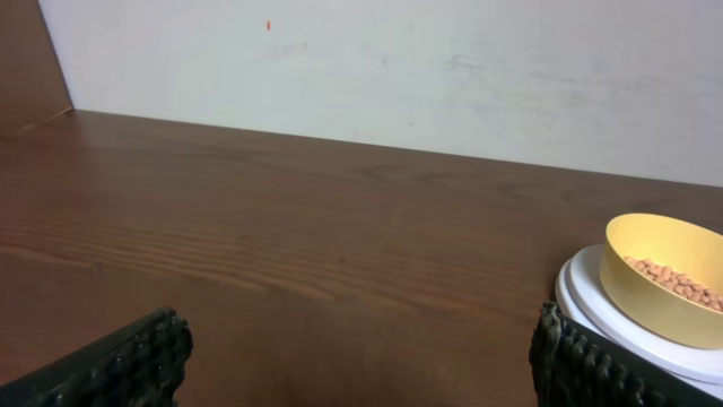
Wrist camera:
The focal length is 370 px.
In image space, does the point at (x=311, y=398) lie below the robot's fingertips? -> Yes.
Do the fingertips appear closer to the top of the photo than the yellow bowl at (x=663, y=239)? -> No.
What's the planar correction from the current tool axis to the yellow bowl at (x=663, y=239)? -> It's 26.5 cm right and 9.7 cm down.
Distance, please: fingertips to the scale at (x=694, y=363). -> 28.9 cm in a straight line.
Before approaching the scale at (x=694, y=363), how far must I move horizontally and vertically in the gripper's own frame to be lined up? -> Shift 22.9 cm right and 13.8 cm down.
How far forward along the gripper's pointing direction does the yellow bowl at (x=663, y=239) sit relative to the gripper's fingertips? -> 20.4 cm from the fingertips.
